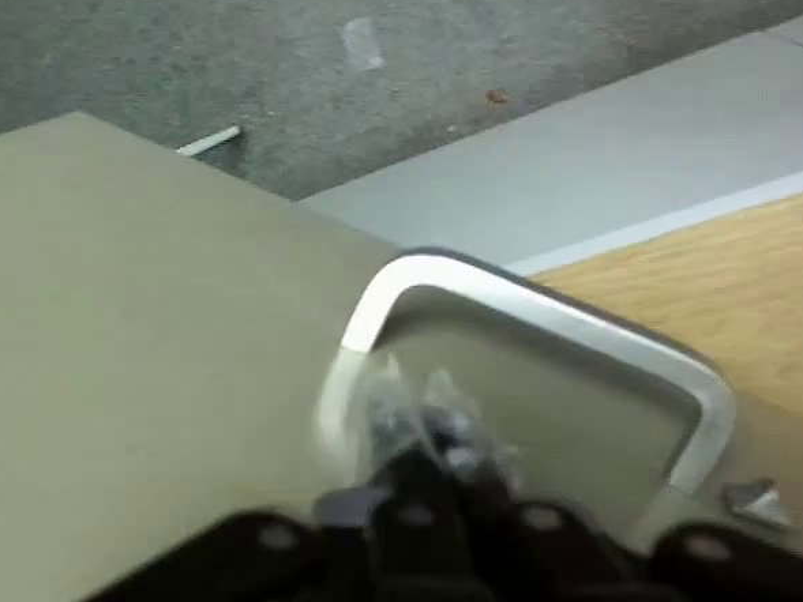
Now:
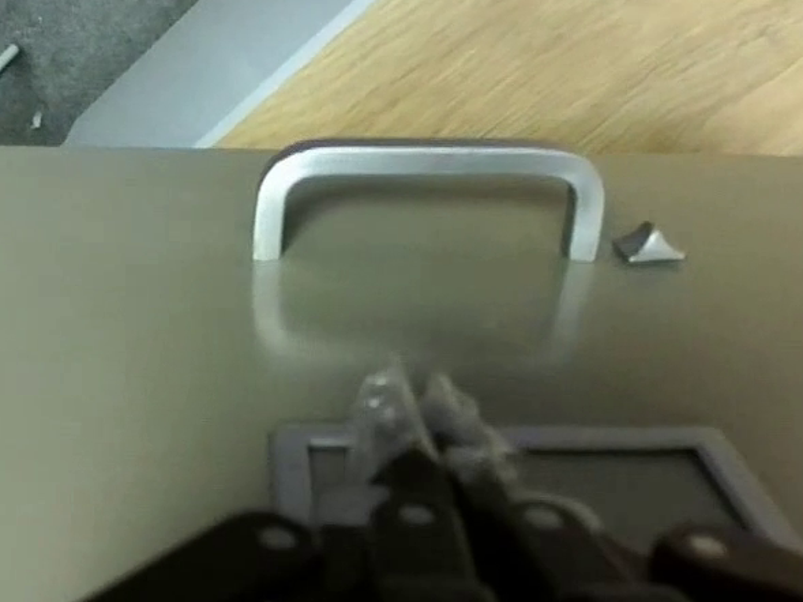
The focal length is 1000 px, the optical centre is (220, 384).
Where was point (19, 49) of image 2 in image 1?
[240, 132]
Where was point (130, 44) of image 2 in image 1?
[342, 166]
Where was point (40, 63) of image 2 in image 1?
[253, 150]
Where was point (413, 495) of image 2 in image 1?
on the gripper
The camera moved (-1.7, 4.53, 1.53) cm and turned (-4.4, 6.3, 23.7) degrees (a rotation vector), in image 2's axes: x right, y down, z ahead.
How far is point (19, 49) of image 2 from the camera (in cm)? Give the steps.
Match in image 1: (240, 132)
Lens distortion: small
Corrected for the turn = (240, 132) rotated by (4.4, -6.3, -23.7) degrees = (9, 84)
Parallax in y = 84 - 49 = 35 px
Pixels from centre = 84 - 384 = -300 px
Depth = (focal length · move down - pixels from centre · move ahead) / parallax = (1000 · 4.53 - (-300) · 1.53) / 35 = (4530 - (-459)) / 35 = 4989 / 35 = 142.5 cm
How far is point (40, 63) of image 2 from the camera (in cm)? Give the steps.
Match in image 1: (253, 150)
Lens distortion: small
Corrected for the turn = (253, 150) rotated by (4.4, -6.3, -23.7) degrees = (30, 97)
Parallax in y = 97 - 63 = 34 px
Pixels from centre = 97 - 384 = -287 px
Depth = (focal length · move down - pixels from centre · move ahead) / parallax = (1000 · 4.53 - (-287) · 1.53) / 34 = (4530 - (-439.11)) / 34 = 4969.11 / 34 = 146.2 cm
